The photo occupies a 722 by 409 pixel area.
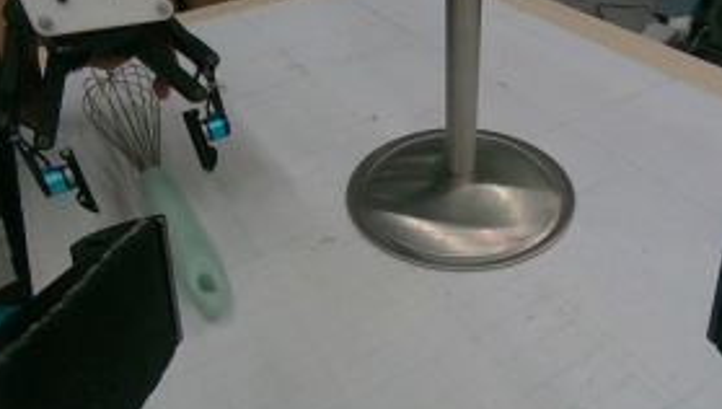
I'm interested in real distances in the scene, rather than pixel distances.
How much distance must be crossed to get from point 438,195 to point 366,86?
0.568 ft

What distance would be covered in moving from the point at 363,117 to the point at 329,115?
28 millimetres

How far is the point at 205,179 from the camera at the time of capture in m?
0.404

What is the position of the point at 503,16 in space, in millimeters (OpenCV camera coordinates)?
(152, -200, 595)

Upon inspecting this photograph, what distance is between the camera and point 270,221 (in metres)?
0.362

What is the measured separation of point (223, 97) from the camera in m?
0.500

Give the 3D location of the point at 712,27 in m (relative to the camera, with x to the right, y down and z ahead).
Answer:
(1.002, -0.505, 1.558)

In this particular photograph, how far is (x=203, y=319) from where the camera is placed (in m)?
0.303

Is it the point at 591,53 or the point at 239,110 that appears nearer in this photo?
the point at 239,110

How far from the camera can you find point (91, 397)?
0.224 ft

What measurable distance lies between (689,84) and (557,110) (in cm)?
12.3

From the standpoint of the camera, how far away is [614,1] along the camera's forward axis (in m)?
2.333

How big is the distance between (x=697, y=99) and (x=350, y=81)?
28.6 cm

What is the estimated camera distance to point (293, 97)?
491 mm

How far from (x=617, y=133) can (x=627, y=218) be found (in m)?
0.098

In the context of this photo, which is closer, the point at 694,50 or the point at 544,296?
the point at 544,296

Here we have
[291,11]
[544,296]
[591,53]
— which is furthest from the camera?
[291,11]

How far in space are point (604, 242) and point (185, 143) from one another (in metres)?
0.311

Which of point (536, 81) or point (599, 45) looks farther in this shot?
point (599, 45)

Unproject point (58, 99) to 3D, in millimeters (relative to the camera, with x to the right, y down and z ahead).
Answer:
(-163, -56, 309)

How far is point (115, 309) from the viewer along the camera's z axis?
0.244 feet

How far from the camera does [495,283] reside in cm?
30.6

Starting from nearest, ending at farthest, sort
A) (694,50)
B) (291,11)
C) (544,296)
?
(544,296) → (291,11) → (694,50)
